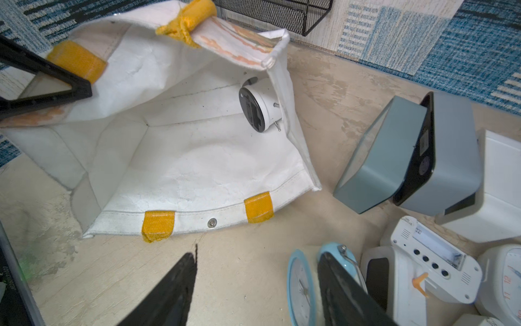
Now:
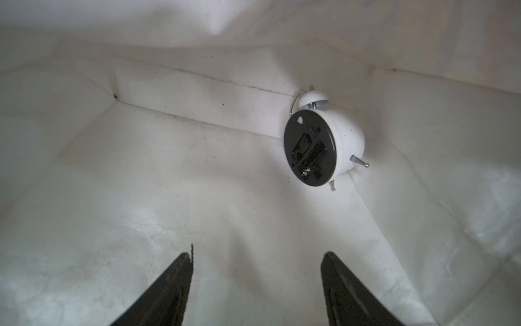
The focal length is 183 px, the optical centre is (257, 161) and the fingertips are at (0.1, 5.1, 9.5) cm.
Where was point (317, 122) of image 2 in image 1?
[246, 92]
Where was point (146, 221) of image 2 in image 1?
[173, 173]
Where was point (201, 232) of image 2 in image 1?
[201, 172]
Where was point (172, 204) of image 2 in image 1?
[184, 163]
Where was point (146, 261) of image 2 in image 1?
[176, 187]
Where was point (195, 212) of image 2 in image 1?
[196, 164]
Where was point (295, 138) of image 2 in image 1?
[245, 107]
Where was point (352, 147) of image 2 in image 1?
[270, 98]
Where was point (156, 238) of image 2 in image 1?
[179, 178]
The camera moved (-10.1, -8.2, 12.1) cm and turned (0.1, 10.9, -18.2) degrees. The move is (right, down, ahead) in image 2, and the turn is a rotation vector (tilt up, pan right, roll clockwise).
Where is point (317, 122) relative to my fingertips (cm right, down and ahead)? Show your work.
In image 1: (246, 92)
Lens distortion: small
Without the rotation = (246, 92) rotated by (-0.1, -10.9, 18.2) degrees = (234, 86)
Disparity in x = 234 − 317 = -83 px
Pixels from centre = 234 − 257 = -23 px
Depth = (focal length × move right − pixels from centre × move ahead) ÷ disparity = (183 × (-10.1) − (-23) × 12.1) ÷ (-83) = (-1848.3 − (-278.3)) ÷ (-83) = -1570 ÷ (-83) = 18.9 cm
Right of the camera ≈ 6.2 cm
Down from the camera ≈ -3.8 cm
From the fingertips = (right, down, depth) − fingertips = (6.2, -3.8, 18.9) − (0.1, 5.1, 9.5) = (6.1, -8.9, 9.4) cm
Is that point where the fingertips would close? no
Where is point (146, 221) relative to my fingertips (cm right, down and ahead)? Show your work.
In image 1: (173, 173)
Lens distortion: small
Without the rotation = (173, 173) rotated by (-0.1, -10.9, 18.2) degrees = (127, 139)
Disparity in y = 139 − 221 = -82 px
Pixels from centre = 139 − 161 = -22 px
Depth = (focal length × move down − pixels from centre × move ahead) ÷ disparity = (183 × (-8.2) − (-22) × 12.1) ÷ (-82) = (-1500.6 − (-266.2)) ÷ (-82) = -1234.4 ÷ (-82) = 15.1 cm
Right of the camera ≈ -9.2 cm
Down from the camera ≈ 4.6 cm
From the fingertips = (right, down, depth) − fingertips = (-9.2, 4.6, 15.1) − (0.1, 5.1, 9.5) = (-9.3, -0.5, 5.6) cm
Is that point where the fingertips would close? no
